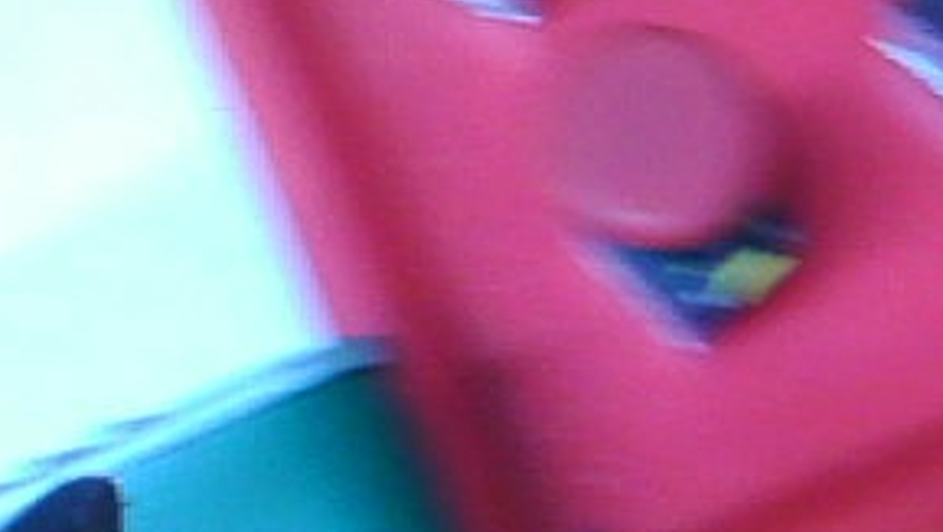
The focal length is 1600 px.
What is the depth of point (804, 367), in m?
0.324
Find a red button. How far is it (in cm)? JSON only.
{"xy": [670, 141], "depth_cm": 26.1}
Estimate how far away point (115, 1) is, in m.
0.366
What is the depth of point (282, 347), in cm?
33.6
